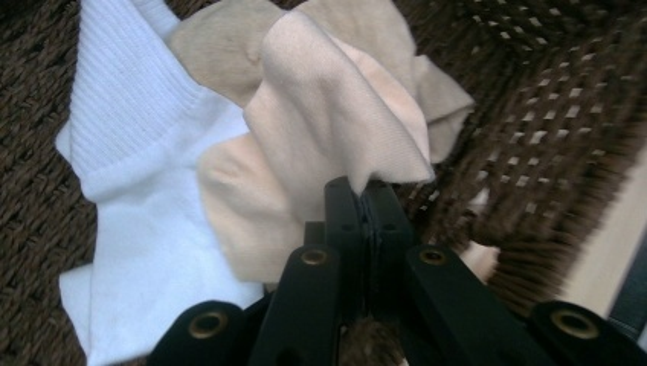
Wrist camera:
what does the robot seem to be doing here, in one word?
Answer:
grasping
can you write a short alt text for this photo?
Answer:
a black gripper pinches a peach-colored sock beside white and tan ones in a brown woven basket.
how far away is the sock at (336, 130) from the camera in this shot
Report lengths in metres. A rough figure will do. Just the number.
Answer:
0.11
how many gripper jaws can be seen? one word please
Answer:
two
